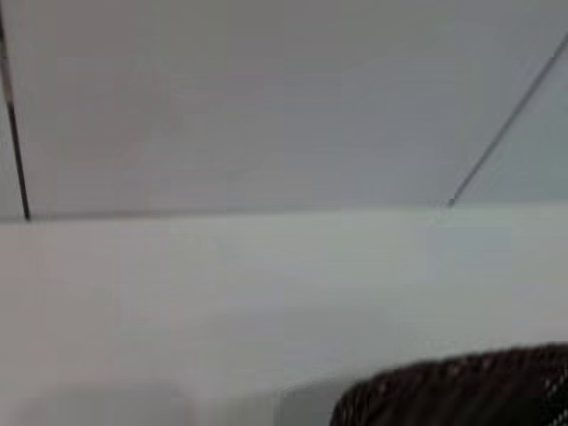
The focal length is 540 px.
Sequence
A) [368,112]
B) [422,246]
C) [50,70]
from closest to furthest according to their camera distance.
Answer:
1. [50,70]
2. [368,112]
3. [422,246]

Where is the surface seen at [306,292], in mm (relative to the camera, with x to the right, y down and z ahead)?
(27, 72, 502)

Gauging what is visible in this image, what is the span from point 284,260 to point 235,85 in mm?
185

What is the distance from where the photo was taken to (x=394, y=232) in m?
0.56

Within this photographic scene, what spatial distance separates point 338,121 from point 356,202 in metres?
0.12

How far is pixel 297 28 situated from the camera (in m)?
0.37

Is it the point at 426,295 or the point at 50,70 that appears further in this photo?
the point at 426,295

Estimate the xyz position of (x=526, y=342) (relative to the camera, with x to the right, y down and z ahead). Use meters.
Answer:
(0.227, 0.116, 0.500)

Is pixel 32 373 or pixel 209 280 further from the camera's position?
pixel 209 280

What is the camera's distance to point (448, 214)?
590 millimetres

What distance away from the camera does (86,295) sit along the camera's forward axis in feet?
1.46

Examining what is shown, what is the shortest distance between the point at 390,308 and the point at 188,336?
0.624 ft

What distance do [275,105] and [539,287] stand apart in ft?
1.09

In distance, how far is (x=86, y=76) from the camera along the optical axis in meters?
0.37

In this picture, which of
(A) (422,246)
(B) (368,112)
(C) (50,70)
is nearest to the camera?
(C) (50,70)

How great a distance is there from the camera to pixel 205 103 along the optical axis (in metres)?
0.41

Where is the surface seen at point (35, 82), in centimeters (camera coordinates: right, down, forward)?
(-16.3, -8.9, 36.8)

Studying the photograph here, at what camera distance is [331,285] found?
1.682 feet

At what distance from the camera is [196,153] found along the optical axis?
0.45 meters

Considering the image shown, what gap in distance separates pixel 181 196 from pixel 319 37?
0.19 m

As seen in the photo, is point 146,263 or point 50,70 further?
point 146,263

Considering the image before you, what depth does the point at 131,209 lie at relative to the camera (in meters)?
0.49

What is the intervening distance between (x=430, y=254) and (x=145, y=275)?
28.5cm
